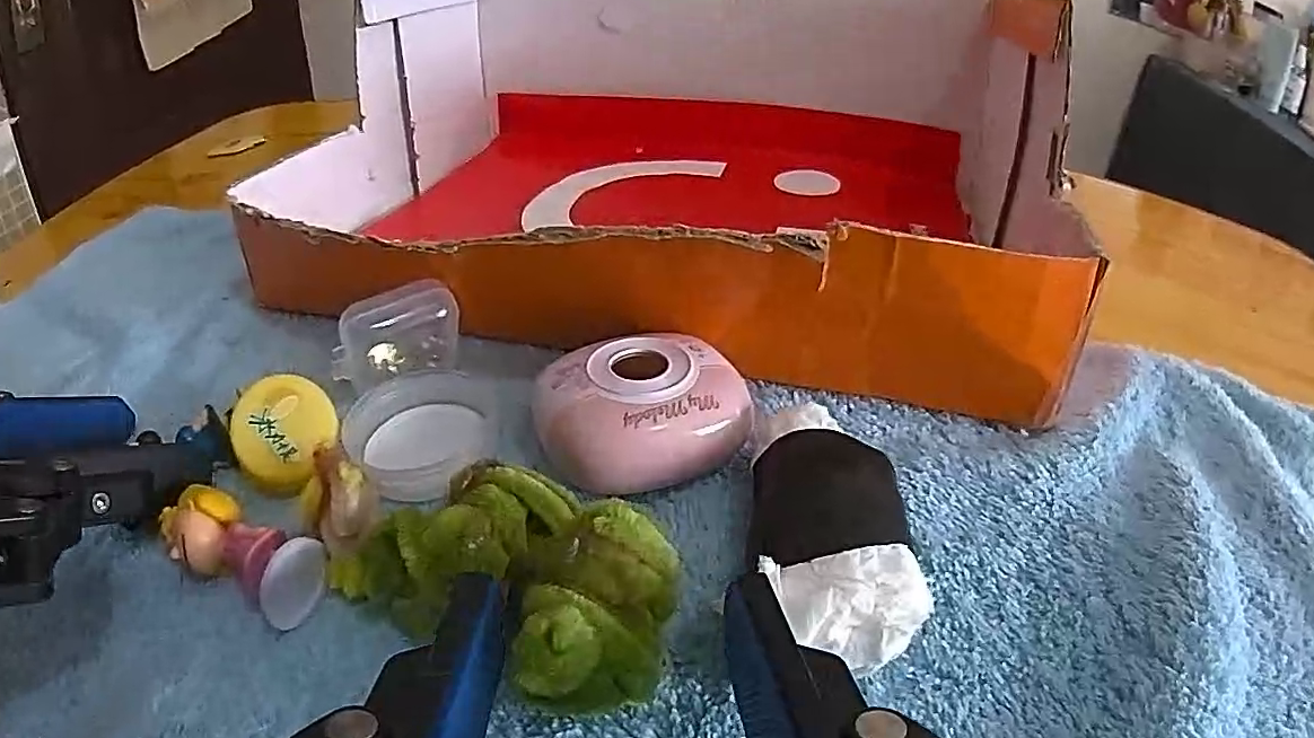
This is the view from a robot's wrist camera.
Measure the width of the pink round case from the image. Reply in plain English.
I'd estimate 4.9 cm.
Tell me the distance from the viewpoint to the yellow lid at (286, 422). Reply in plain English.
The yellow lid at (286, 422) sits about 16.3 cm away.
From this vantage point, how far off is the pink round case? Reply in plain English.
Close to 15.0 cm.
